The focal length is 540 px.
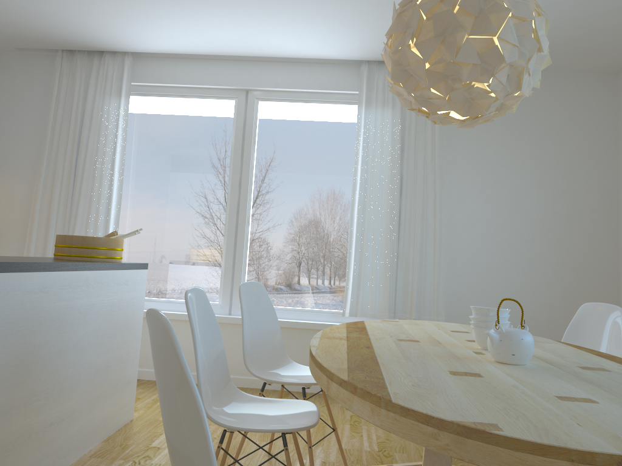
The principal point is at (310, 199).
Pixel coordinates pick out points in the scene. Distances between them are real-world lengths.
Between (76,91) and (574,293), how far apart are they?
14.5 feet

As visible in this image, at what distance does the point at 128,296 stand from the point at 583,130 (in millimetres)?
3670

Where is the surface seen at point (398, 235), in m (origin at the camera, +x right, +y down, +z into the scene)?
(0.70, 0.29, 4.30)

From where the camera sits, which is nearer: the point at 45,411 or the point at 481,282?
the point at 45,411

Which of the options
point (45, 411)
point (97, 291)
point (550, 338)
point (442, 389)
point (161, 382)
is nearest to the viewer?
point (161, 382)

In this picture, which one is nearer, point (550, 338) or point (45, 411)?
point (45, 411)

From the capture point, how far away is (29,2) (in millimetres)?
3758

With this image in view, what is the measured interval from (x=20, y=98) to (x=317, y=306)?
315 centimetres

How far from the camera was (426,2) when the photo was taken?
1959 mm

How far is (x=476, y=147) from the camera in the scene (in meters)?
4.40

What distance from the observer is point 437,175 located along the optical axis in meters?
4.31

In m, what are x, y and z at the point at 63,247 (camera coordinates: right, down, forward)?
(-1.39, 0.27, 3.02)

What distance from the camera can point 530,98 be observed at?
4419 mm

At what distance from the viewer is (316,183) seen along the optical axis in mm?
4533

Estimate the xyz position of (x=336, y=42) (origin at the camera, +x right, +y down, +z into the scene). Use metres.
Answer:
(0.19, -1.20, 4.12)

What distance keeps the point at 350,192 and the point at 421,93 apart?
2.50 metres

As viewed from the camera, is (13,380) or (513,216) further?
(513,216)

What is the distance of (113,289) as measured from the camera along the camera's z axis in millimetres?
2905

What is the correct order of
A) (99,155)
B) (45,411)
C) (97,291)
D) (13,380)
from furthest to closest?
(99,155) > (97,291) > (45,411) > (13,380)

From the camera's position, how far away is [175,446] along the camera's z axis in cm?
104

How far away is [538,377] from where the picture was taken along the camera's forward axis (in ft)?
5.09

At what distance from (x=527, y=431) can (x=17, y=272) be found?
1.85m

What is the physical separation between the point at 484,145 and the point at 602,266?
4.30ft
